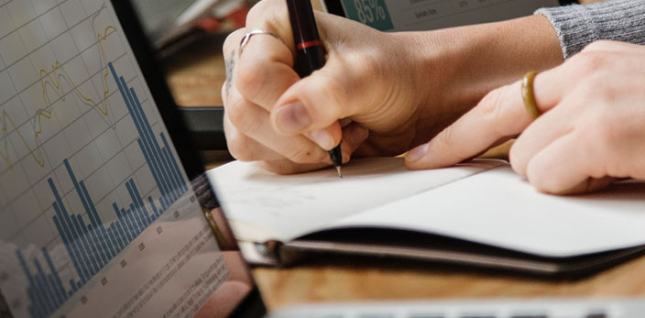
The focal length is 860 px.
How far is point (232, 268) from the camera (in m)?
0.326
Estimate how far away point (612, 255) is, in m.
0.300
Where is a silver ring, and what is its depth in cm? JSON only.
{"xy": [253, 34], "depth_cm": 40.0}
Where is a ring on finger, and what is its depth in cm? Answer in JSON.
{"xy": [530, 95], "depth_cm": 35.4}
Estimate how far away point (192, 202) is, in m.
0.319
